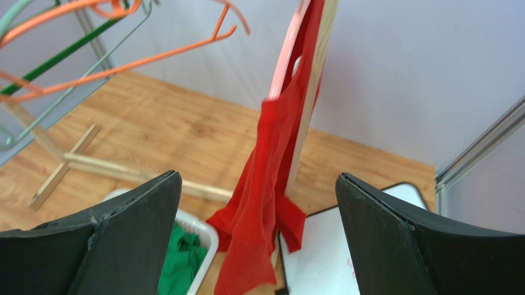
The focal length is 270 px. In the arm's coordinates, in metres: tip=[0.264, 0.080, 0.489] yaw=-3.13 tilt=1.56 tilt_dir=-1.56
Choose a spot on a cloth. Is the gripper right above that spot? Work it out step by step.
Cloth: at (186, 253)
Going straight down, the gripper lands: below the image
Offset right in the image ≈ -0.119 m
Offset up in the image ≈ 0.070 m
Image right, in the arm's axes = (cos(yaw), sin(yaw)) = (cos(-3.13), sin(-3.13)) = (-1.000, -0.012)
Image up, in the arm's axes = (-sin(yaw), cos(yaw)) = (0.012, -1.000)
Move = offset right × image right + offset up × image up = -0.119 × (-1.000, -0.012) + 0.070 × (0.012, -1.000) = (0.120, -0.069) m
Target = tip + move = (0.264, 0.080) + (0.120, -0.069) = (0.384, 0.011) m
Length of the move = √(0.120² + (-0.069)²) = 0.138 m
Lined up (within 0.02 m)? 0.138 ≥ 0.02, so no
